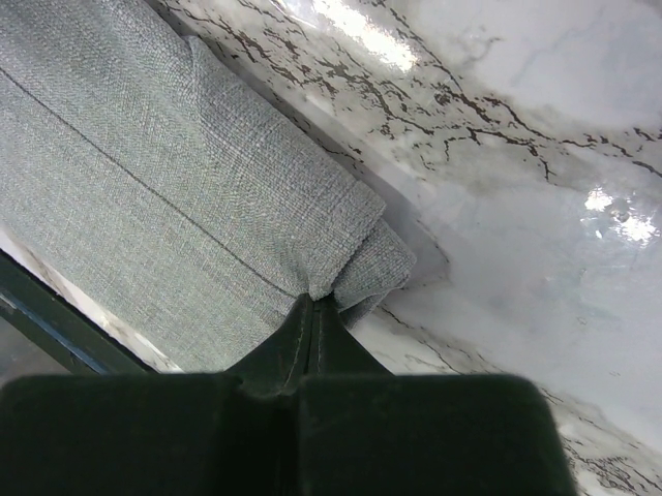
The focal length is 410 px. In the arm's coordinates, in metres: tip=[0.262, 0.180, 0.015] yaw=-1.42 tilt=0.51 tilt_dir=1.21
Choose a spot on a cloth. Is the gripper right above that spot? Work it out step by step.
Cloth: pixel (176, 196)
Spot straight below the gripper: (325, 293)
Gap right in the picture ≈ -0.056 m
Gap up in the picture ≈ 0.032 m
Picture right, in the arm's axes = (cos(yaw), sin(yaw)) = (cos(-1.42), sin(-1.42)) = (0.150, -0.989)
Picture up, in the arm's axes = (-sin(yaw), cos(yaw)) = (0.989, 0.150)
Move = gap right · picture right + gap up · picture up = -0.056 · (0.150, -0.989) + 0.032 · (0.989, 0.150) = (0.023, 0.060) m
New position = tip + move = (0.262, 0.180) + (0.023, 0.060) = (0.285, 0.240) m
Distance to move = √(0.023² + 0.060²) = 0.064 m
Lined up (within 0.02 m)? 0.064 ≥ 0.02, so no
